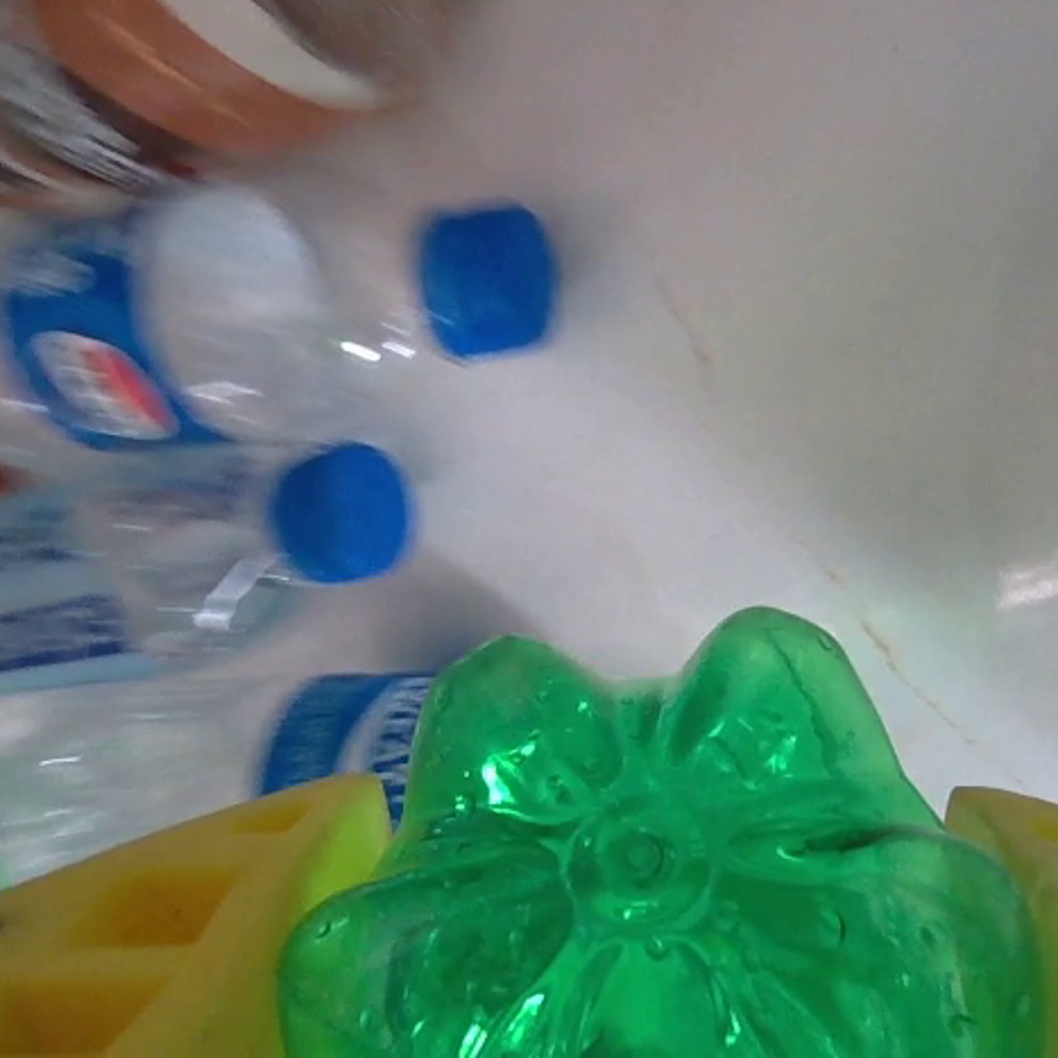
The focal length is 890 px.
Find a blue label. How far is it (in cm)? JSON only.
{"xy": [66, 297], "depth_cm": 17.9}
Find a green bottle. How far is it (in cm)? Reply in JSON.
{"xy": [696, 864], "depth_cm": 7.0}
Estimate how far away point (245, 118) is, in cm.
16.0
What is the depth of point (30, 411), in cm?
19.7
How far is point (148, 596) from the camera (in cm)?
20.9
